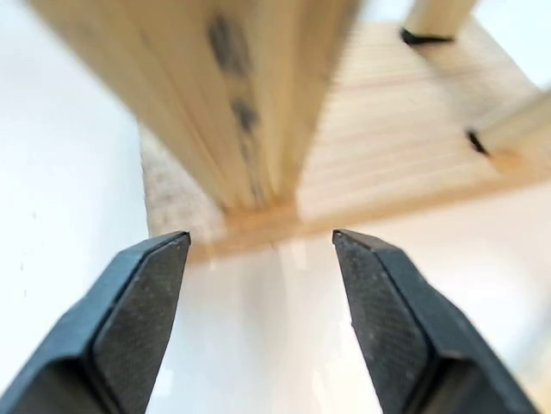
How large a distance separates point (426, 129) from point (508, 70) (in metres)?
0.10

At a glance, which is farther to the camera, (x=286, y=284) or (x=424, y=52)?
(x=424, y=52)

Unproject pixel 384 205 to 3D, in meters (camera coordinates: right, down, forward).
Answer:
(0.063, -0.009, 0.145)

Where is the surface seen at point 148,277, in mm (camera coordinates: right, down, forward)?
(-32, 15, 69)

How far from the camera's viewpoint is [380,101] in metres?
0.17

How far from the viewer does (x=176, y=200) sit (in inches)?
5.55

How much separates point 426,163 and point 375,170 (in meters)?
0.03

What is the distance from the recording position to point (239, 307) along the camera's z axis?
123 millimetres

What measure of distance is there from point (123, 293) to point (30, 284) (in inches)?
4.07

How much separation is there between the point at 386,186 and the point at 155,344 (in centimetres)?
13.6

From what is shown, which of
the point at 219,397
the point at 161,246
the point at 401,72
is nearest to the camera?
the point at 161,246

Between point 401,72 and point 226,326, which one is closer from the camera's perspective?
point 226,326

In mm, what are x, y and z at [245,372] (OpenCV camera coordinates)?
(-11, 65, 113)

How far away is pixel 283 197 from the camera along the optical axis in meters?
0.14

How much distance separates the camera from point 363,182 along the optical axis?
0.492ft

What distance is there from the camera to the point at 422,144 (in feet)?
0.53

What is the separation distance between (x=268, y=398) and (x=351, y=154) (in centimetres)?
13.2

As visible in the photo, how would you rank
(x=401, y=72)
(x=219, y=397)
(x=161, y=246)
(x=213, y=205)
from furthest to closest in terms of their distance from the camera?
(x=401, y=72), (x=213, y=205), (x=219, y=397), (x=161, y=246)

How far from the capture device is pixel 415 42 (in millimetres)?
204

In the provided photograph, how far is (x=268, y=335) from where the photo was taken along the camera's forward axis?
0.390 feet

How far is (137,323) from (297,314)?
77 millimetres

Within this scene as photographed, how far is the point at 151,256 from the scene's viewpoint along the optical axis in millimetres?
73
